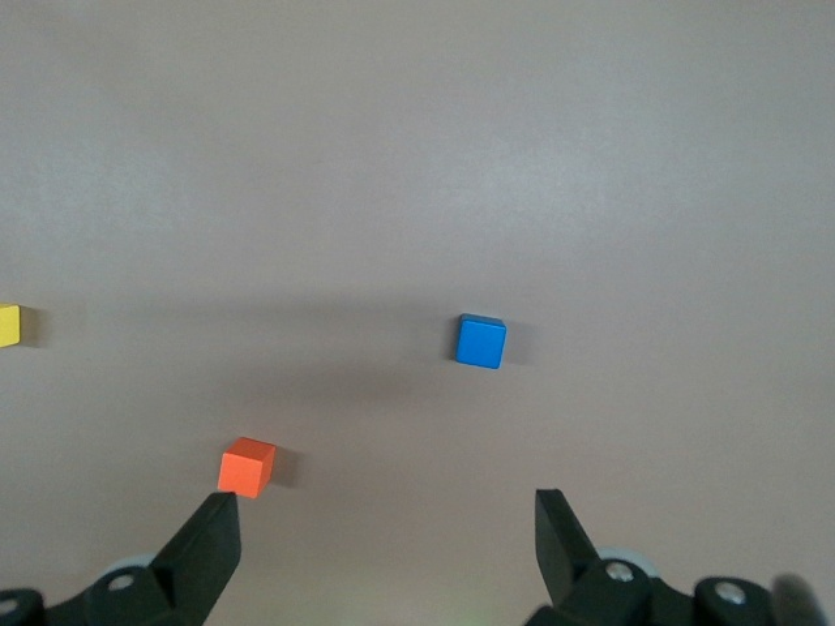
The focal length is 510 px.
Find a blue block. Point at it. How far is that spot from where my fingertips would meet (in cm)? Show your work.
Where the fingertips would meet: pixel (387, 498), depth ≈ 16.4 cm
Blue block: pixel (483, 335), depth ≈ 56.2 cm
Forward = object depth - fingertip depth = 56.2 - 16.4 = 39.8 cm
Right of the fingertips ≈ 8.0 cm
Down from the fingertips ≈ -3.7 cm
Straight-line distance = √(forward² + right² + down²) = √(39.8² + 8.0² + (-3.7)²) = 40.8 cm
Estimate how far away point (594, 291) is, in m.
0.595
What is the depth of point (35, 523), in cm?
69.1
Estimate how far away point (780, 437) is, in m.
0.609
